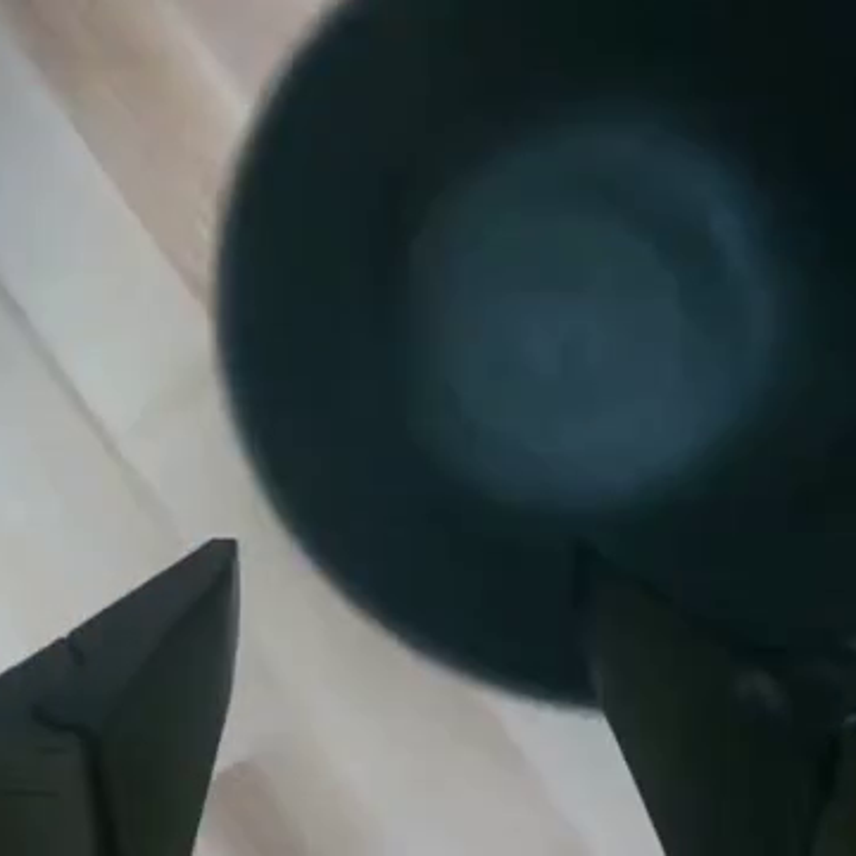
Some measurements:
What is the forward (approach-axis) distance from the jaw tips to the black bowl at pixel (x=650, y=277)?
9.3 centimetres.
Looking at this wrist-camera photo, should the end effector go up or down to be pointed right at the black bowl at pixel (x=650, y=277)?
Up.
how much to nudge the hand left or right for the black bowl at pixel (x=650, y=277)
Right 6.7 centimetres.
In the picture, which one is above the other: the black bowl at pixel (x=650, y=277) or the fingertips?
The black bowl at pixel (x=650, y=277).
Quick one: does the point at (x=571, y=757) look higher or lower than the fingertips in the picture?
Lower.
